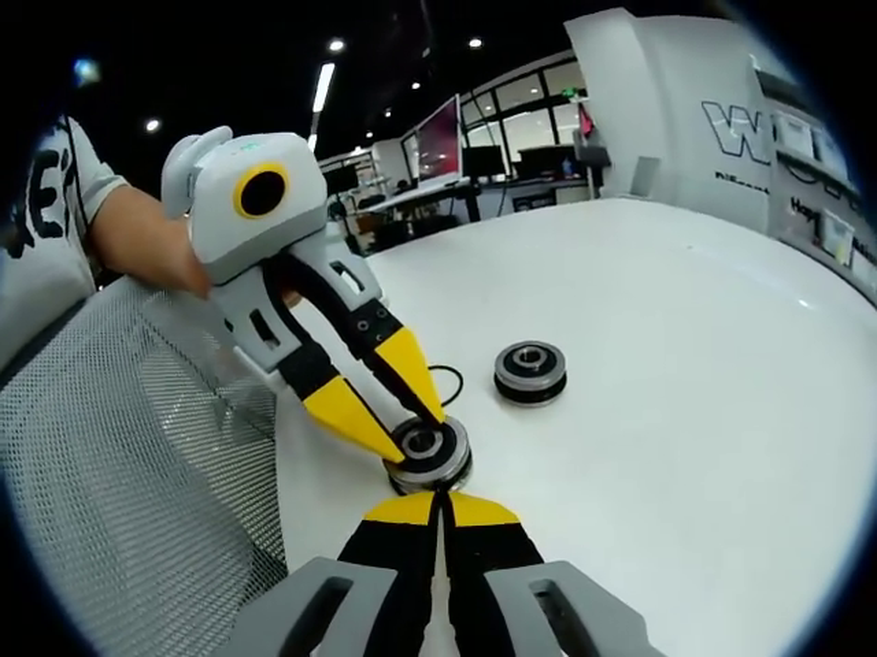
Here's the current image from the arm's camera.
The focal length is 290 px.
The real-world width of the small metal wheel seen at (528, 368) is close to 4.0 centimetres.
